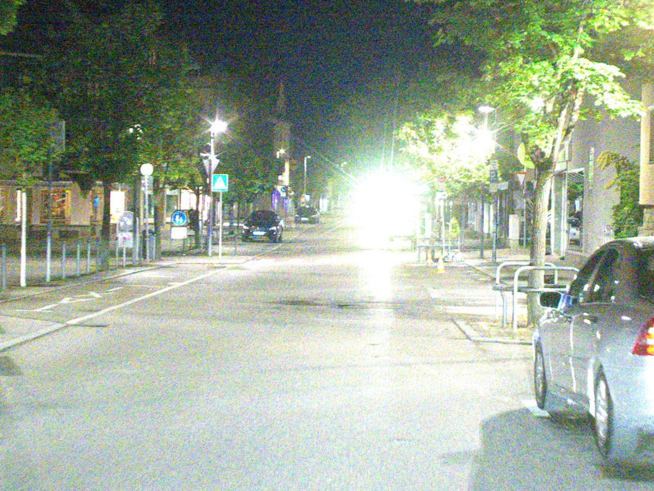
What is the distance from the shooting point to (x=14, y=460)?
10.4m

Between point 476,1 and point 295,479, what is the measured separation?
1756 centimetres

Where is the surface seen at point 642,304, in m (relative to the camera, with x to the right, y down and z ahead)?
(1.95, 0.36, 10.36)

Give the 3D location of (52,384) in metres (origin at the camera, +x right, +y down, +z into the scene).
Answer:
(-2.48, 1.25, 15.05)

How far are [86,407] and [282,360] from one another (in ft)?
15.3

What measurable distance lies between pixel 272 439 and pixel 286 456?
3.00 feet

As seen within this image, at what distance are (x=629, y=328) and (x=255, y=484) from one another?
2.59 metres

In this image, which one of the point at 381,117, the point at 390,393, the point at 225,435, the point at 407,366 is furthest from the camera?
the point at 381,117

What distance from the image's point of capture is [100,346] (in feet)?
63.5

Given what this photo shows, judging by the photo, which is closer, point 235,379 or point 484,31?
point 235,379

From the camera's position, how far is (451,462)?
412 inches

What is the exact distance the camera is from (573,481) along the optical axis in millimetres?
9823

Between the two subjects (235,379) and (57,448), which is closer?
(57,448)

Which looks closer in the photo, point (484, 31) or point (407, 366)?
point (407, 366)

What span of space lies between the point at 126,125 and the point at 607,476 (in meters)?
36.7

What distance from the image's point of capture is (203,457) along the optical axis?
415 inches

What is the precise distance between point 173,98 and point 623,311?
36.4 m

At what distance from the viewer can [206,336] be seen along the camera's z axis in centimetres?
2091

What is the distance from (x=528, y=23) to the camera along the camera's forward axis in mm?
21752

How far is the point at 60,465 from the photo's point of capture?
33.3ft

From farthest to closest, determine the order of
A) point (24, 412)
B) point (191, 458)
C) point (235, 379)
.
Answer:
point (235, 379) → point (24, 412) → point (191, 458)

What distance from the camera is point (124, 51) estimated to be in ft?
147

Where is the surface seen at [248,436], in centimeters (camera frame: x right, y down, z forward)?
(-55, 132, 1160)
